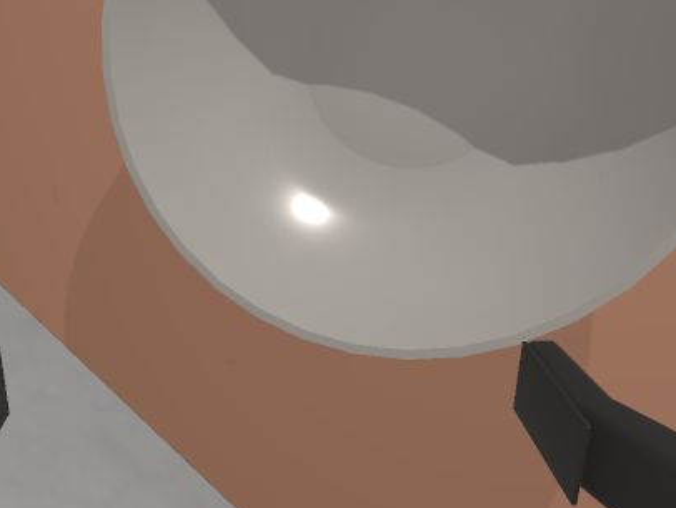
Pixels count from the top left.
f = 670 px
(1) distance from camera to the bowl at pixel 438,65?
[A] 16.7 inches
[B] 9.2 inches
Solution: B
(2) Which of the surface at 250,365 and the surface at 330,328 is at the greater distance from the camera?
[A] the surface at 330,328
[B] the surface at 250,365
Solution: B
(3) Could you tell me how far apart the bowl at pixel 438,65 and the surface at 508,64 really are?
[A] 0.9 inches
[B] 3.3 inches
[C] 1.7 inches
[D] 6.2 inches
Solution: A
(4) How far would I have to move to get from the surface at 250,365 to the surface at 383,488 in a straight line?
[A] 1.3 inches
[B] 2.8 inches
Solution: B
